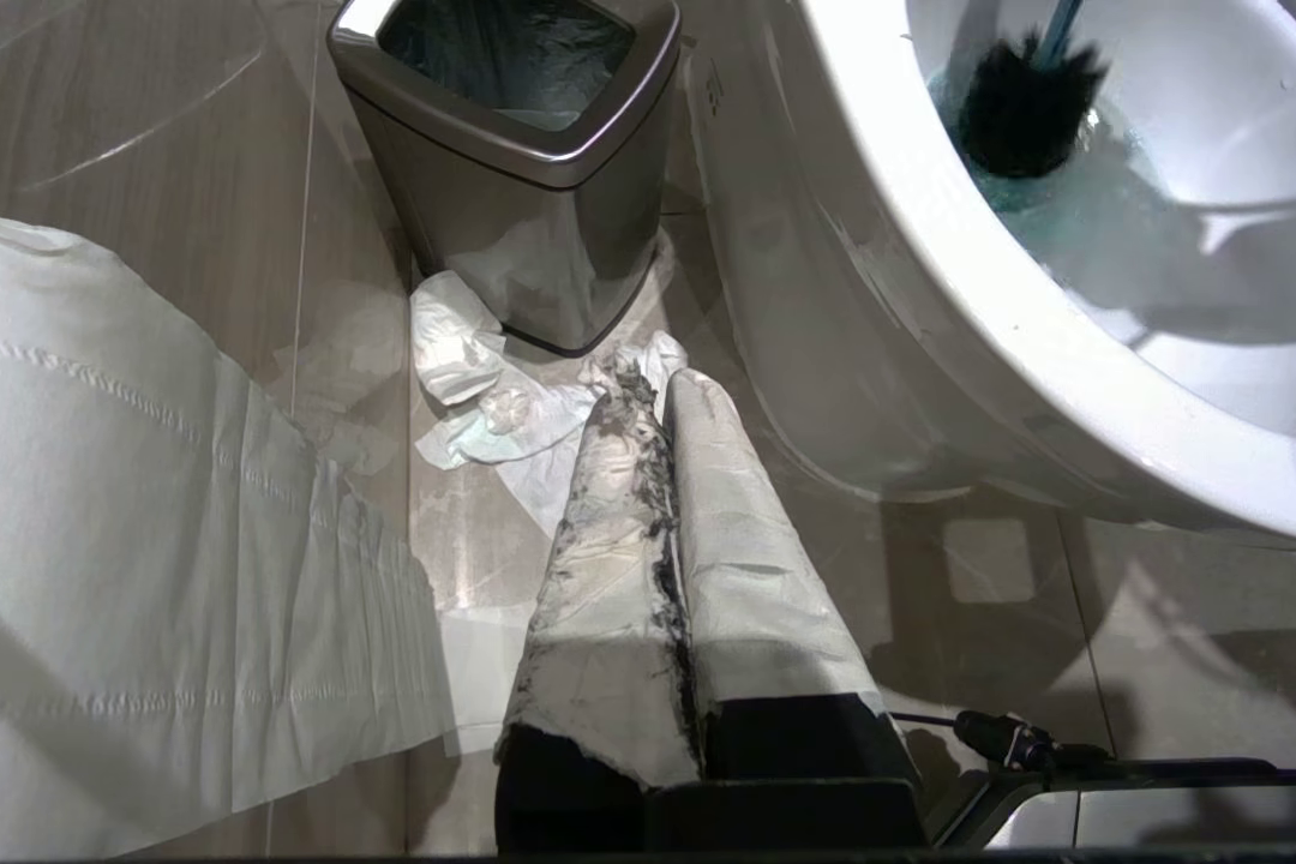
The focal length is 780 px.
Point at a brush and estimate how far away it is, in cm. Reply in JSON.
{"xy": [1036, 85], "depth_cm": 54.4}
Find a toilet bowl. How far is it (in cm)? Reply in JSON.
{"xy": [1084, 355], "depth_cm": 33.3}
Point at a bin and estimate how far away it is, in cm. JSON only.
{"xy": [508, 91], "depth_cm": 68.7}
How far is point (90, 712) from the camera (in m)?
0.12
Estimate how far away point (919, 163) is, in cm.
36.6
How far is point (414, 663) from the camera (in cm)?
38.6
